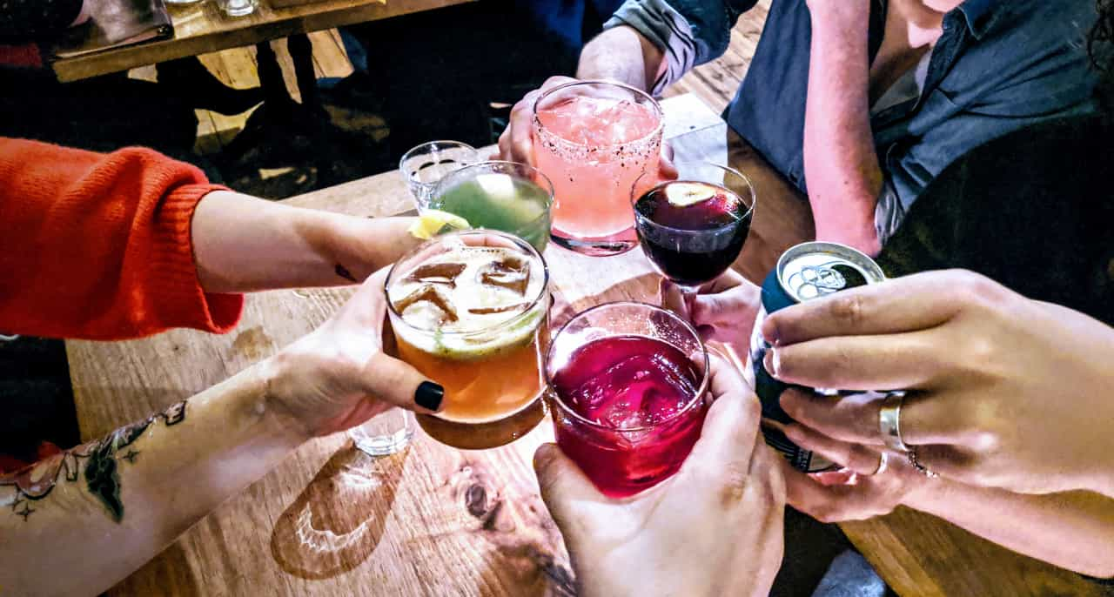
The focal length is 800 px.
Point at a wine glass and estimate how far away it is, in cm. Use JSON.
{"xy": [694, 222], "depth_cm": 49.7}
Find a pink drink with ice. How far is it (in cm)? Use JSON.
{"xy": [596, 166], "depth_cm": 52.9}
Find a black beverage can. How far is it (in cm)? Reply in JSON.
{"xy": [791, 291], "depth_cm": 40.6}
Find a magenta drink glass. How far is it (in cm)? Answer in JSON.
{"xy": [627, 394], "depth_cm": 41.8}
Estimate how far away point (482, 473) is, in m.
0.47
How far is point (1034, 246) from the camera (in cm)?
61.1
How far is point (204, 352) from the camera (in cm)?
54.4
